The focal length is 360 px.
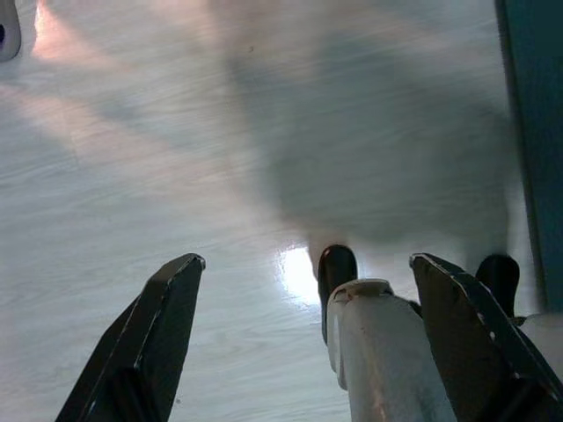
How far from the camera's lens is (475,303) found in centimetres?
7.9

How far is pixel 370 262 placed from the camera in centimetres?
61.0

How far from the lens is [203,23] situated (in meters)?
0.633

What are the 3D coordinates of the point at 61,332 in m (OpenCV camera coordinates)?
(-0.419, 0.232, 0.672)

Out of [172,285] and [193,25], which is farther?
[193,25]

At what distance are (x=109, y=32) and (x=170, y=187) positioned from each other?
1.001 feet

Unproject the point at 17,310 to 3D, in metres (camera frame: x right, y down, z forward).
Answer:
(-0.506, 0.193, 0.678)

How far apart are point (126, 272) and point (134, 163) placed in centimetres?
20.0

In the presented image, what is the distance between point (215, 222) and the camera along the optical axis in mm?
636

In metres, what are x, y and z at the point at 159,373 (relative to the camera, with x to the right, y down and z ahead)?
(-0.026, 0.034, 0.075)

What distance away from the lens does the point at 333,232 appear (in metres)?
0.616

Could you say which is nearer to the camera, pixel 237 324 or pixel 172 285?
pixel 172 285

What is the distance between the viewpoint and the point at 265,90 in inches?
24.50

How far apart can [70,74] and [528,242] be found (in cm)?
85.7

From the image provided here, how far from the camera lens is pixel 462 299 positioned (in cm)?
8.2

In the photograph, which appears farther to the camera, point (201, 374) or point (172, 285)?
point (201, 374)

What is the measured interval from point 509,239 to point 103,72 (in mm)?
771

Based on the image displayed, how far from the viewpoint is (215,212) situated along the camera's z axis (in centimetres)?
63.6

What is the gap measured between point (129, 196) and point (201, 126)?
0.184 metres

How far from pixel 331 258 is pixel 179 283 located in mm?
523

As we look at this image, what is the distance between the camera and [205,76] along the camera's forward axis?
0.634m
